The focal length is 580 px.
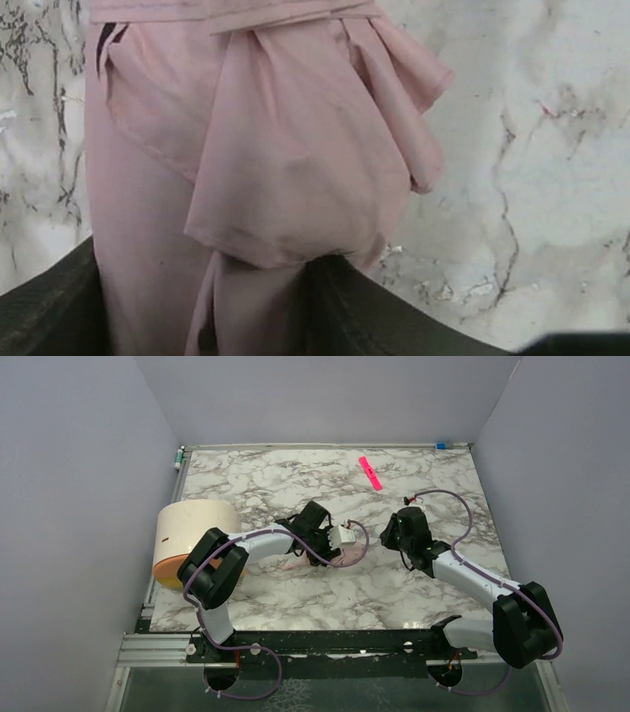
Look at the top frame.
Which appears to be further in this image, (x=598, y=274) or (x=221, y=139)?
(x=598, y=274)

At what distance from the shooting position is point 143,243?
106 mm

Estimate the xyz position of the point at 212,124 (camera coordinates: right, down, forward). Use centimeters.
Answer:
(-1.8, -0.9, 9.9)

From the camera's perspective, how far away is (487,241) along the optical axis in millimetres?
167

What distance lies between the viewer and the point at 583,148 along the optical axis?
16.3 cm

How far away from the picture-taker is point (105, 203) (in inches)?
4.19

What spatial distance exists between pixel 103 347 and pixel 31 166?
63 mm

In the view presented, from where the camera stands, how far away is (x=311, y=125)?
0.339 feet

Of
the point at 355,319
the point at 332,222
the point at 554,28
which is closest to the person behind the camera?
the point at 355,319

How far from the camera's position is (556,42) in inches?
6.11

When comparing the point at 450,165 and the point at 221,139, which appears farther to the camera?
the point at 450,165

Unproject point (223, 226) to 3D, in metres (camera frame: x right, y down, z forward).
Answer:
(-0.016, 0.009, 0.102)

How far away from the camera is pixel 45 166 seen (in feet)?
0.499

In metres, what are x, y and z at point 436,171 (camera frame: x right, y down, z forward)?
(0.025, -0.001, 0.125)

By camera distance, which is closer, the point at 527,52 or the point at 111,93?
the point at 111,93

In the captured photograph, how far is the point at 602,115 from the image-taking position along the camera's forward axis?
16.1 cm

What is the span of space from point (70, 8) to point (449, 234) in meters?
0.118

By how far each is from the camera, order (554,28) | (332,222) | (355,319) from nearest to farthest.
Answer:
(355,319), (332,222), (554,28)

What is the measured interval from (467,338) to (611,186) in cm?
10.4

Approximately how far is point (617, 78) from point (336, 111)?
0.300 feet

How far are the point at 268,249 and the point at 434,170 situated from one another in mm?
40

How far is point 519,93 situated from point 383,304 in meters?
0.086

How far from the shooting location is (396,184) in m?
0.116
